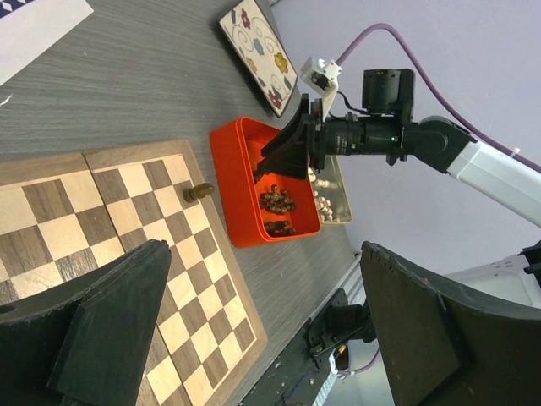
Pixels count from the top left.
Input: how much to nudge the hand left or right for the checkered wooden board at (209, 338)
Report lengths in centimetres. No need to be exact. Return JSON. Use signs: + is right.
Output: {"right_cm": -6}
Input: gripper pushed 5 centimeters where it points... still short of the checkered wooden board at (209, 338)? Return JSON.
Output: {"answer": false}
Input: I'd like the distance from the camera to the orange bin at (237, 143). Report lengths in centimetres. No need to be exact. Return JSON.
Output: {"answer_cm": 46}
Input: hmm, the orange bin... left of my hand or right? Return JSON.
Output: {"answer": "left"}
